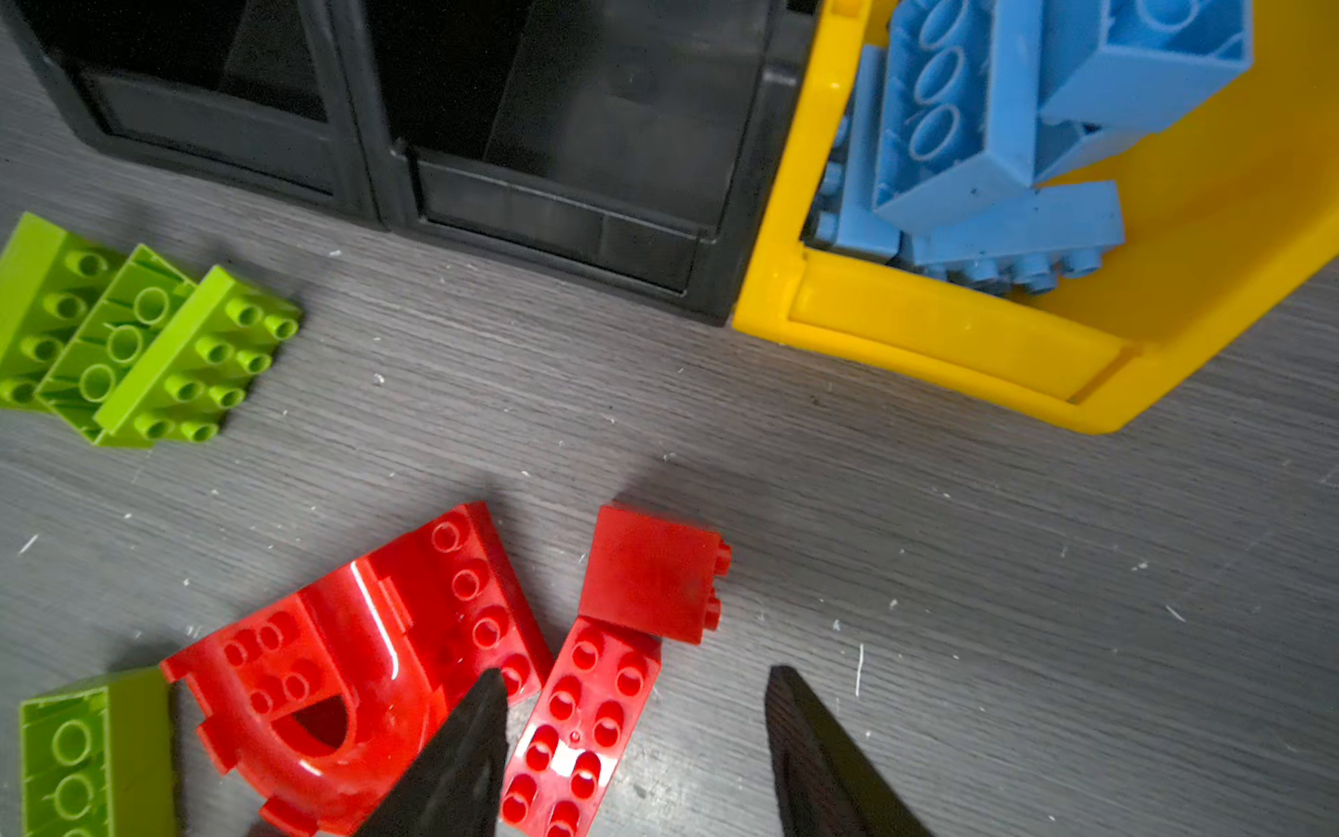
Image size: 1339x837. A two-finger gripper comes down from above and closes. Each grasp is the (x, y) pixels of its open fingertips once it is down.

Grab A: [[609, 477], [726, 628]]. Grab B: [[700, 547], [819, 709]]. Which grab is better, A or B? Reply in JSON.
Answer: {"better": "A", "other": "finger_hits_object"}

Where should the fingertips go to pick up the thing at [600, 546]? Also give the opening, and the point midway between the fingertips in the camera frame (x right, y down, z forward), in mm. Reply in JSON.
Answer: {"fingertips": [[642, 644], [676, 480]], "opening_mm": 54, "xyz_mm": [4, 46, 165]}

